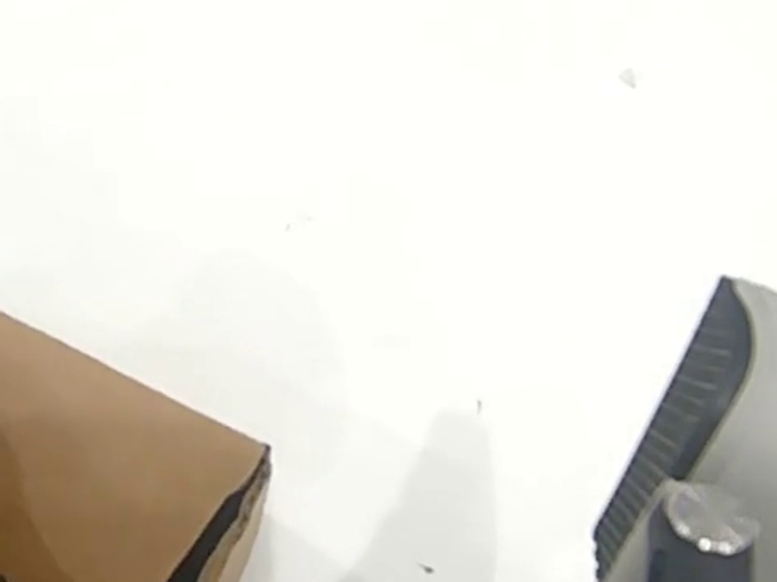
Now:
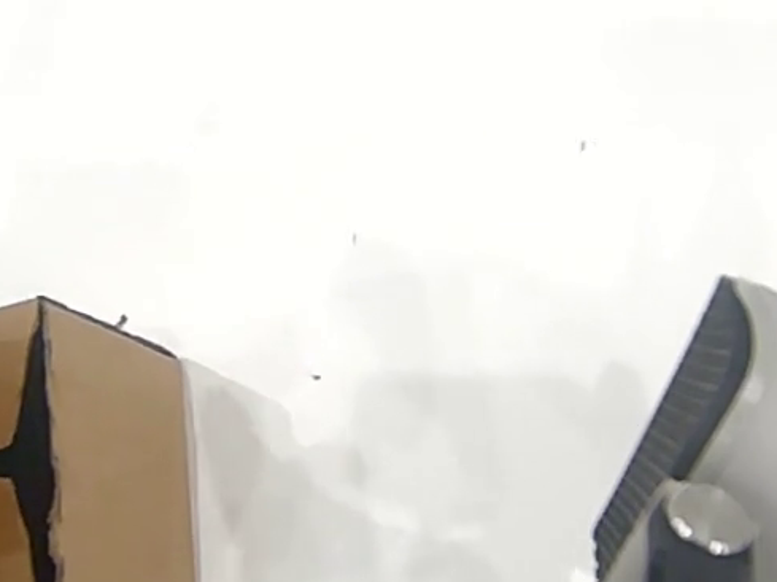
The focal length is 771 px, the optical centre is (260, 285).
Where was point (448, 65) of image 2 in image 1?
[589, 237]
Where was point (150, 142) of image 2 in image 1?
[233, 221]
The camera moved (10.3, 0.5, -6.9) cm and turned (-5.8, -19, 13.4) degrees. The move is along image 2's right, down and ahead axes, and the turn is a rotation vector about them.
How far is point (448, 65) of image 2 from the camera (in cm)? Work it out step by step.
Same point in image 1: (589, 237)
Lens distortion: small
With the camera's turn undone = (589, 237) rotated by (5.8, 19, -13.4) degrees = (927, 7)
Disparity in x = 927 - 448 = 479 px
Pixels from centre = 927 - 260 = 667 px
Depth = (focal length · move right - pixels from centre · move ahead) / disparity = (771 · 10.3 - 667 · (-6.9)) / 479 = (7941.3 - (-4602.3)) / 479 = 12543.6 / 479 = 26.2 cm
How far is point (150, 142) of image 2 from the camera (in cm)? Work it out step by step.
Same point in image 1: (233, 221)
Lens distortion: small
With the camera's turn undone = (233, 221) rotated by (5.8, 19, -13.4) degrees = (470, 115)
Disparity in x = 470 - 150 = 320 px
Pixels from centre = 470 - 260 = 210 px
Depth = (focal length · move right - pixels from centre · move ahead) / disparity = (771 · 10.3 - 210 · (-6.9)) / 320 = (7941.3 - (-1449)) / 320 = 9390.3 / 320 = 29.3 cm
